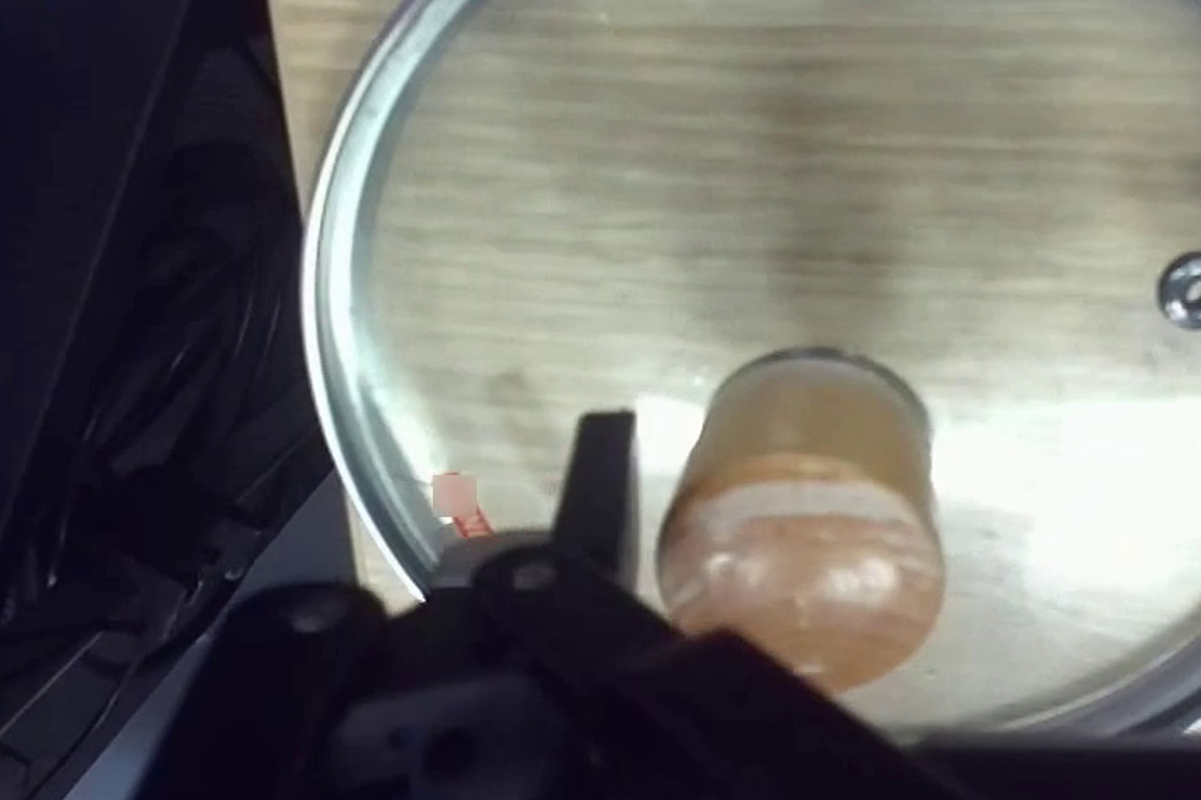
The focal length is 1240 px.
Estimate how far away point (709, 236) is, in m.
0.208
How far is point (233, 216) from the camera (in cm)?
42.7
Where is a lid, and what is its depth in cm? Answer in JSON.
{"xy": [854, 91], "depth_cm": 19.5}
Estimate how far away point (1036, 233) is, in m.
0.201
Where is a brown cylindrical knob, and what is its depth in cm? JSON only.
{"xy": [795, 541], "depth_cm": 14.2}
